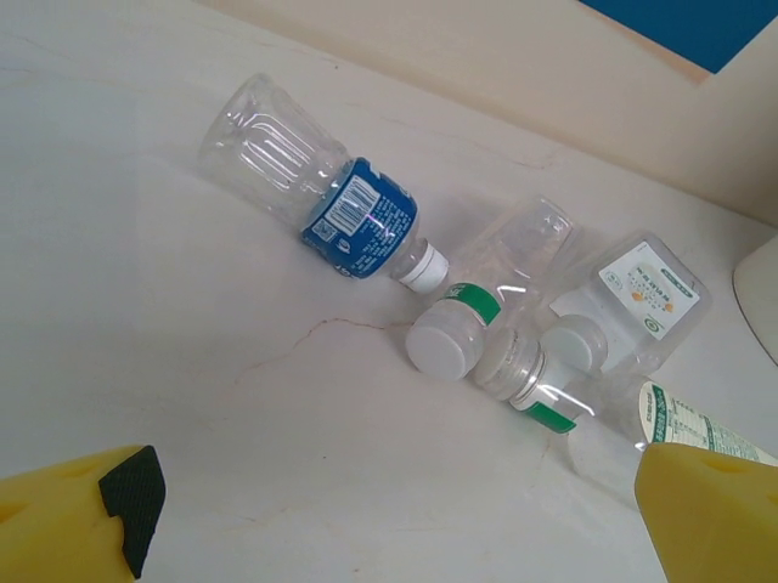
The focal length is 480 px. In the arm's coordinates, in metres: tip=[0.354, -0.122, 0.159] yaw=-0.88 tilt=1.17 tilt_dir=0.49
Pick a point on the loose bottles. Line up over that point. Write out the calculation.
Loose bottles: pixel (451, 335)
Where the gripper would land: (251, 571)
Gap right in the image ~ 0.074 m
Gap up in the image ~ 0.106 m
Image right, in the arm's axes = (cos(yaw), sin(yaw)) = (cos(-0.88), sin(-0.88)) = (0.637, -0.771)
Image up, in the arm's axes = (-sin(yaw), cos(yaw)) = (0.771, 0.637)
Move = gap right * image right + gap up * image up = 0.074 * (0.637, -0.771) + 0.106 * (0.771, 0.637) = (0.129, 0.010) m
Target = tip + move = (0.354, -0.122) + (0.129, 0.010) = (0.483, -0.112) m
Distance to move = sqrt(0.129**2 + 0.010**2) = 0.129 m
Lined up to begin with (within 0.02 m)? 0.129 >= 0.02, so no
